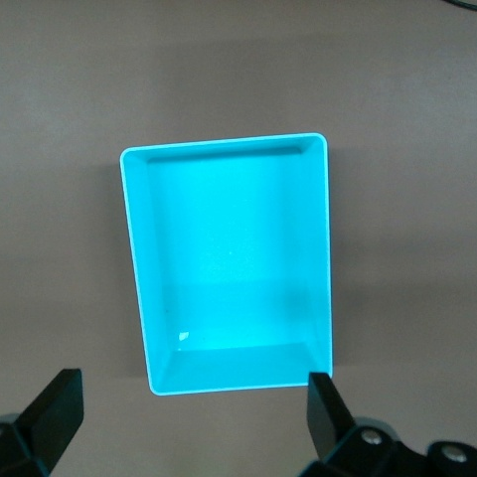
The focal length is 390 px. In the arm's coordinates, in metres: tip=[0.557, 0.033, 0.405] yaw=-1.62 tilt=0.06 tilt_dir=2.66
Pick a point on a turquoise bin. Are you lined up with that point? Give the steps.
Turquoise bin: at (229, 218)
Spot straight below the gripper: (220, 234)
Offset right in the picture ≈ 0.012 m
Offset up in the picture ≈ 0.024 m
Picture right, in the arm's axes = (cos(yaw), sin(yaw)) = (cos(-1.62), sin(-1.62)) = (-0.049, -0.999)
Picture up, in the arm's axes = (-sin(yaw), cos(yaw)) = (0.999, -0.049)
Move = offset right · picture right + offset up · picture up = 0.012 · (-0.049, -0.999) + 0.024 · (0.999, -0.049) = (0.023, -0.013) m
Goal = tip + move = (0.557, 0.033) + (0.023, -0.013) = (0.580, 0.020) m
Length of the move = √(0.023² + (-0.013)²) = 0.026 m
Lined up (within 0.02 m)? 0.026 ≥ 0.02, so no
